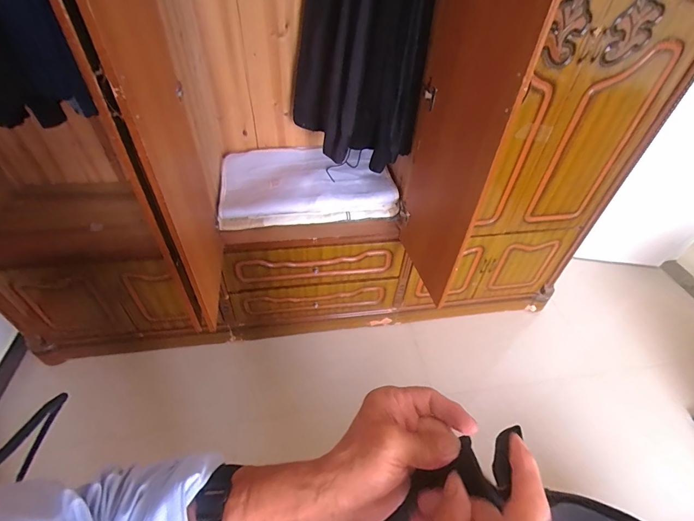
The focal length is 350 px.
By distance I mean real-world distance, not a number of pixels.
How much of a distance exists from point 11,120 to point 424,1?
1.103 meters

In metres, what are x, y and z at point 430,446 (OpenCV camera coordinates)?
(0.064, 0.142, 0.272)

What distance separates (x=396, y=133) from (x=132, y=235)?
969mm

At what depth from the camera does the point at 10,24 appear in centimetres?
57.9

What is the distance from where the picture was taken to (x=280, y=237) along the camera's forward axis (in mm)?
1282

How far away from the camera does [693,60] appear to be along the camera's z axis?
1.023 m

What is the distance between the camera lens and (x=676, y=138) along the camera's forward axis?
1857mm

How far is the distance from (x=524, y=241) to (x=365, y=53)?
3.146ft

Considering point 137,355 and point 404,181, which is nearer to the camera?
point 404,181

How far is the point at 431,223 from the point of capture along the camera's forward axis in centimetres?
113.1

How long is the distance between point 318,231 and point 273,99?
0.526m

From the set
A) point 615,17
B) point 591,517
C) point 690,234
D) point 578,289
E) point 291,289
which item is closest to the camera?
point 591,517

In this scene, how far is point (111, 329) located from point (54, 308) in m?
0.195

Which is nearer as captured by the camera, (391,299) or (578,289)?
(391,299)

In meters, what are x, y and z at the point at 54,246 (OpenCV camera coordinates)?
(-0.954, -0.046, 1.156)

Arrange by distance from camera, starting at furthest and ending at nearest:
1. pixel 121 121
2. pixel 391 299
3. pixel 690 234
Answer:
pixel 690 234 → pixel 391 299 → pixel 121 121

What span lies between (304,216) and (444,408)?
1071mm

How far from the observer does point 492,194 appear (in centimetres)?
125.7

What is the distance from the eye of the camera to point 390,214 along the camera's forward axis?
4.492ft

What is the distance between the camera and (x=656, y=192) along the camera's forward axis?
1.984 m

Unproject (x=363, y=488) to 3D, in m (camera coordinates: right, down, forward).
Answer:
(0.012, 0.163, 0.254)

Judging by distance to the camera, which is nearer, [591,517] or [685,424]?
[591,517]

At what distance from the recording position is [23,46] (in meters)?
0.638
